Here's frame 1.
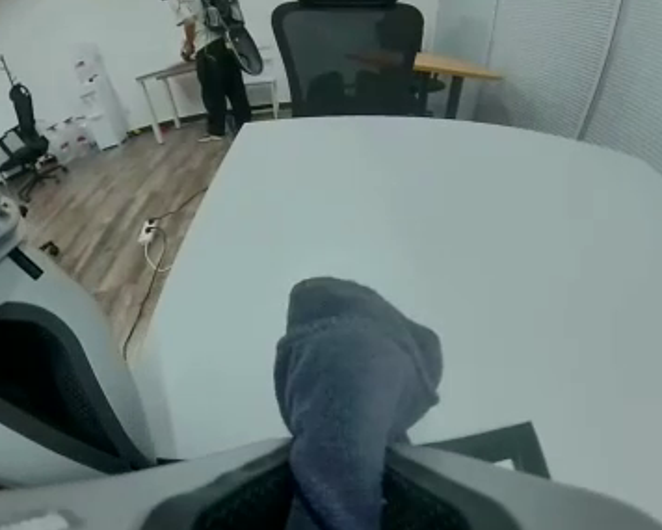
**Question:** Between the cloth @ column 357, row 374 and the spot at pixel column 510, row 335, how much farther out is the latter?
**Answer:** 7.1 centimetres

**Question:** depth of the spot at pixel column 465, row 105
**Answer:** 225.3 centimetres

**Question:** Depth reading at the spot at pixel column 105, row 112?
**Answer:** 277.4 centimetres

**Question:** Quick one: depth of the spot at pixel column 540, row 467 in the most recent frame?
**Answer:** 9.7 centimetres

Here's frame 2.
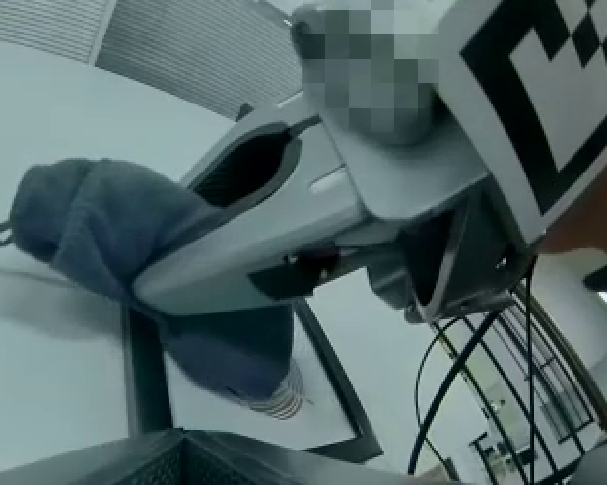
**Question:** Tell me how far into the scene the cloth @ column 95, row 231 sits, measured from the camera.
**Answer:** 10.1 centimetres

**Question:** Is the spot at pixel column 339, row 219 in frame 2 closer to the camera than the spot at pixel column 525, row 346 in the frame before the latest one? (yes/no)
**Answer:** Yes

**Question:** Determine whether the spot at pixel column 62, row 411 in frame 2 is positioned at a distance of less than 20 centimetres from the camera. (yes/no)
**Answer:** Yes

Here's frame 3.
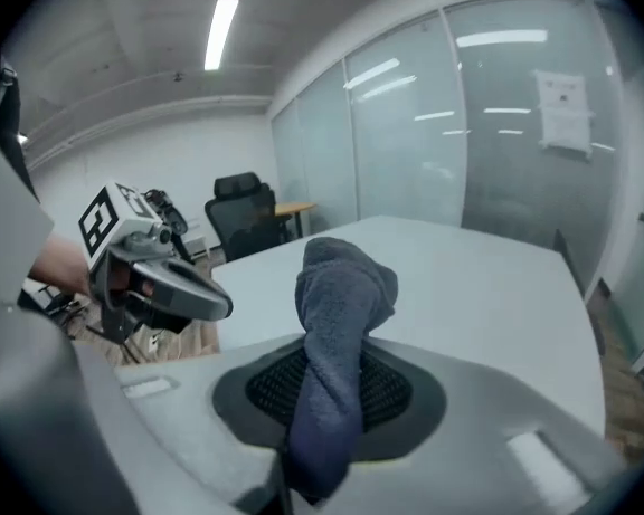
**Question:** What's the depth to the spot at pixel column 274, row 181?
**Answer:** 363.9 centimetres

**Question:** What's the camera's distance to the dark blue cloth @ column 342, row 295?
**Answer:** 9.4 centimetres

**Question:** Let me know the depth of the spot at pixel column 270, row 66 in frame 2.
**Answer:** 147.8 centimetres

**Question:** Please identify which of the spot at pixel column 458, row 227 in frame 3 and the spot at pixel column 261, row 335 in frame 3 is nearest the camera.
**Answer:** The spot at pixel column 261, row 335 in frame 3

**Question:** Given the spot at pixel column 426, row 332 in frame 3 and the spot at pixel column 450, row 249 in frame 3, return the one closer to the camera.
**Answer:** The spot at pixel column 426, row 332 in frame 3

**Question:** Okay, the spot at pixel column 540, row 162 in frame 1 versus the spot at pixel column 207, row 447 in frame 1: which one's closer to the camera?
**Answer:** The spot at pixel column 207, row 447 in frame 1

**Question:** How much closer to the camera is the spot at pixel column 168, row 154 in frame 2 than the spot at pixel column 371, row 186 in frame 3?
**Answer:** 131.6 centimetres

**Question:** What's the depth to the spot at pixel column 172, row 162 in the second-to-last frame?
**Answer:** 33.9 centimetres

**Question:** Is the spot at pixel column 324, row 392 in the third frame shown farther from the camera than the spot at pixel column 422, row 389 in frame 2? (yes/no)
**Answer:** No

